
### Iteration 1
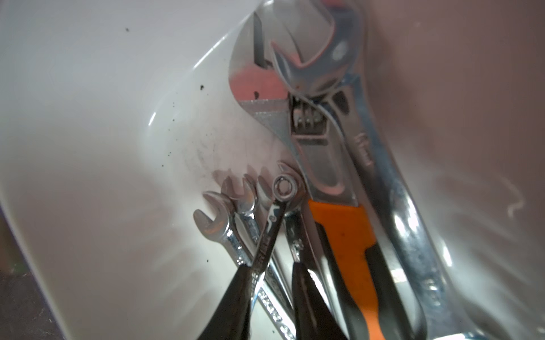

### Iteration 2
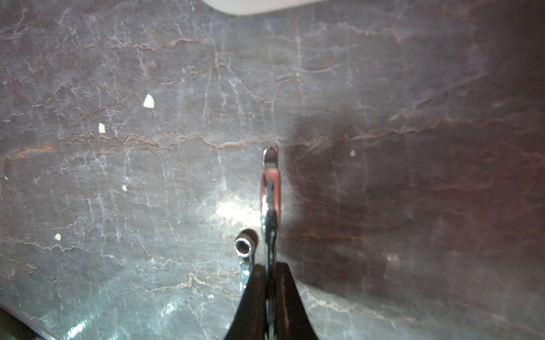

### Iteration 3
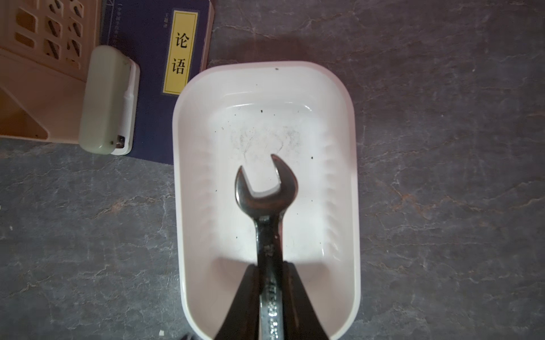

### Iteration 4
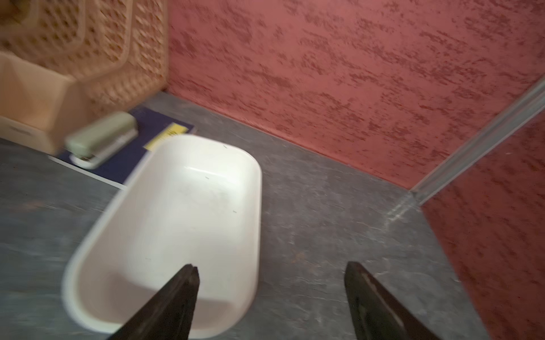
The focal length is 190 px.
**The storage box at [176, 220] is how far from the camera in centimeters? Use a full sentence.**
The z-distance from the camera to the storage box at [176, 220] is 28.1 cm.

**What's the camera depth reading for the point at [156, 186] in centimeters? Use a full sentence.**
The image puts the point at [156, 186] at a depth of 27.3 cm.

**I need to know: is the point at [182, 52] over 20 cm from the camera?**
Yes.

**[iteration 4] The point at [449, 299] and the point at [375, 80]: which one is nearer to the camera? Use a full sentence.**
Of the two, the point at [449, 299] and the point at [375, 80], the one nearest the camera is the point at [449, 299].

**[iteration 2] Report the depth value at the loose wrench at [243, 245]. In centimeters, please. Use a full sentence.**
The loose wrench at [243, 245] is at a depth of 11.6 cm.

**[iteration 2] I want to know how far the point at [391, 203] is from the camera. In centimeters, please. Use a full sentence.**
The point at [391, 203] appears at a camera distance of 9.1 cm.

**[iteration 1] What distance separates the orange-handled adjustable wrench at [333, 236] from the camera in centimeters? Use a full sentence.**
The distance between the lens and the orange-handled adjustable wrench at [333, 236] is 8.8 cm.

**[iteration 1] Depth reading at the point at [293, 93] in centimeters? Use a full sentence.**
The point at [293, 93] appears at a camera distance of 8.1 cm.

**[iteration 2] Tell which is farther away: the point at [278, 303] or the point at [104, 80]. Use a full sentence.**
Of the point at [278, 303] and the point at [104, 80], the more distant from the viewpoint is the point at [104, 80].

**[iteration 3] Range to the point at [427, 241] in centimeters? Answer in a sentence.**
The distance between the camera and the point at [427, 241] comes out to 23.8 cm.

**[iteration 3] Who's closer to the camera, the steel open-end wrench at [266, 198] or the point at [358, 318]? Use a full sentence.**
Between the steel open-end wrench at [266, 198] and the point at [358, 318], the one that comes first in depth is the steel open-end wrench at [266, 198].

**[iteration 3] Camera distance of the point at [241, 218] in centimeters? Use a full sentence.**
The distance between the lens and the point at [241, 218] is 23.8 cm.

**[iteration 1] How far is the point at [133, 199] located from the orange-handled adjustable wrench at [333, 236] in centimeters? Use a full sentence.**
Going straight from the point at [133, 199] to the orange-handled adjustable wrench at [333, 236] covers 11.6 cm.

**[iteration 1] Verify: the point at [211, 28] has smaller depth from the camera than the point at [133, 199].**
Yes.

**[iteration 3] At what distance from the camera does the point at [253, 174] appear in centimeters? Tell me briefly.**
The point at [253, 174] is at a depth of 23.8 cm.

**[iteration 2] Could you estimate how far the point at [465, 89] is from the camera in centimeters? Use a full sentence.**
Looking through the camera, the point at [465, 89] is about 7.8 cm away.

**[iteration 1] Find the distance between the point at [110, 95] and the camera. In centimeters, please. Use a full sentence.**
The estimated depth of the point at [110, 95] from the camera is 10.0 cm.

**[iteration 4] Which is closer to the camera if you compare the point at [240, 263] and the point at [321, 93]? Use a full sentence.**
In the depth comparison of the point at [240, 263] and the point at [321, 93], the closer one is the point at [240, 263].

